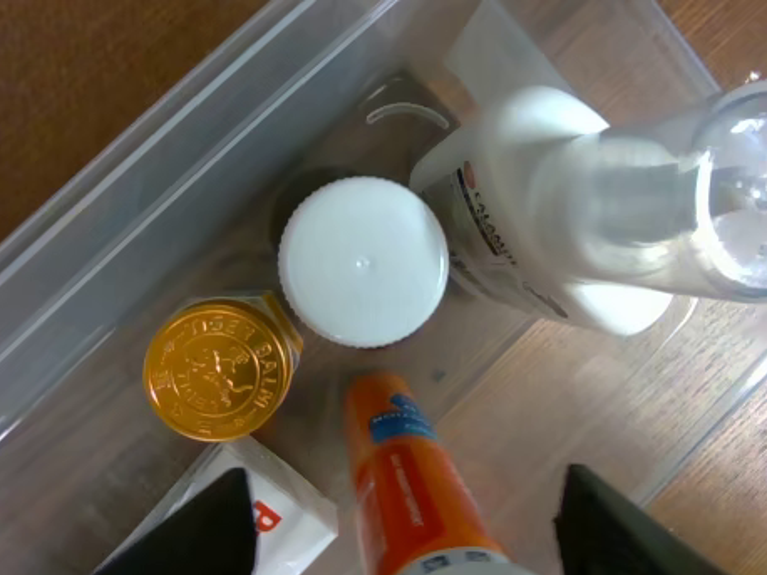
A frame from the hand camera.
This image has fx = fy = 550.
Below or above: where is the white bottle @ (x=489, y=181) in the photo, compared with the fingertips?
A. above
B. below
A. above
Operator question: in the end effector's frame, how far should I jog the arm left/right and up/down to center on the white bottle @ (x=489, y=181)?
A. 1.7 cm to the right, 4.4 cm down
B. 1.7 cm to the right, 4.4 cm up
B. 1.7 cm to the right, 4.4 cm up
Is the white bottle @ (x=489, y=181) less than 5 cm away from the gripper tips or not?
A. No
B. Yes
A. No
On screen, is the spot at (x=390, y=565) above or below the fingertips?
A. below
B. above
A. below
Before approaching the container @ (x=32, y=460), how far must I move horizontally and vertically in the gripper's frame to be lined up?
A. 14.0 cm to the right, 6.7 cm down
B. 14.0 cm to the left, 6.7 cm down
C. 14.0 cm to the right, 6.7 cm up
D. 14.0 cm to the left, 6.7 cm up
B. 14.0 cm to the left, 6.7 cm down
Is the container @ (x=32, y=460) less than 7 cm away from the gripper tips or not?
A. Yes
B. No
B. No
